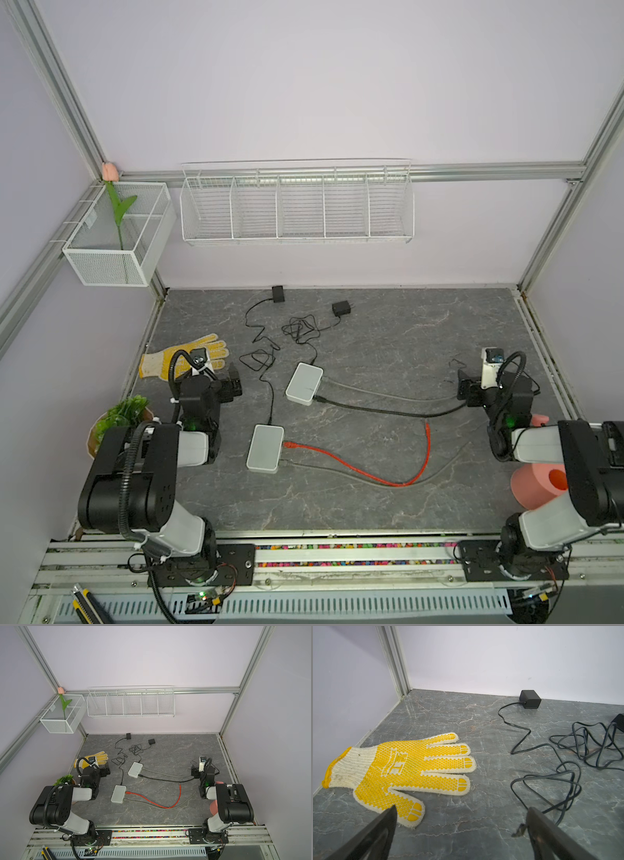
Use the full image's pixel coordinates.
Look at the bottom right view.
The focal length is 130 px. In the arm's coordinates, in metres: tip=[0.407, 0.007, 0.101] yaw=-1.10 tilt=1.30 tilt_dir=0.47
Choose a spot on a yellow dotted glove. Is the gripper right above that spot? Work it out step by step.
Yellow dotted glove: at (410, 772)
Going straight down, the gripper lands at: (457, 848)
Error right in the picture ≈ -0.076 m
Error up in the picture ≈ 0.093 m
Picture right, in the arm's axes = (cos(yaw), sin(yaw)) = (cos(-1.10), sin(-1.10)) = (0.454, -0.891)
Picture up, in the arm's axes = (-sin(yaw), cos(yaw)) = (0.891, 0.454)
Move = error right × picture right + error up × picture up = -0.076 × (0.454, -0.891) + 0.093 × (0.891, 0.454) = (0.048, 0.110) m
Target = tip + move = (0.407, 0.007) + (0.048, 0.110) = (0.455, 0.117) m
Distance to move = √(0.048² + 0.110²) = 0.120 m
Lined up (within 0.02 m)? 0.120 ≥ 0.02, so no
